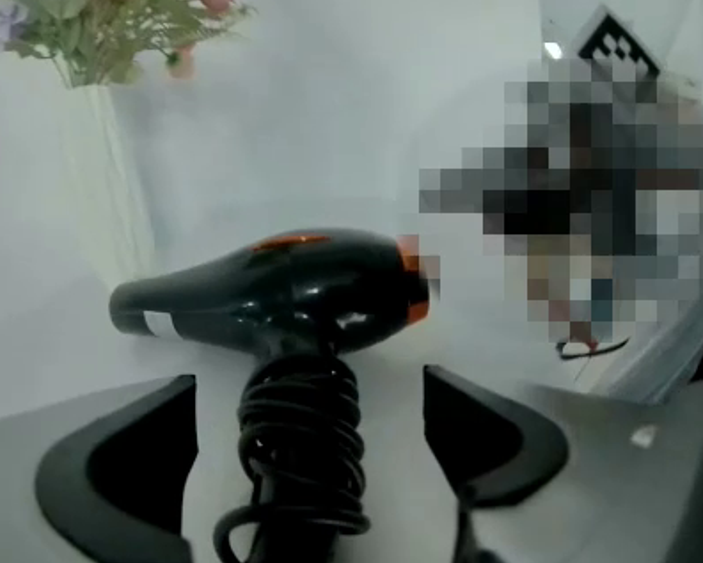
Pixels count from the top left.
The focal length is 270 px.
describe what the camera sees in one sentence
A black and orange hair dryer with its cord wrapped around the handle lies on a white surface between two dark gripper fingers, with a vase of flowers at the upper left and a pixelated area at the right.
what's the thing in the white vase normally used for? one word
Decoration
Roughly how far is the hair dryer at (270, 295) from pixel (201, 75) in the actual scene (inches)?
17.0 inches.
What is the depth value of pixel (224, 89) (inches)?
13.7 inches.
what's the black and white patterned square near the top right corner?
It looks like a printed fiducial marker.
What's the depth to pixel (212, 466) (inches)?
4.8 inches.
Which is further off, the hair dryer at (270, 295) or pixel (201, 75)?
Pixel (201, 75).
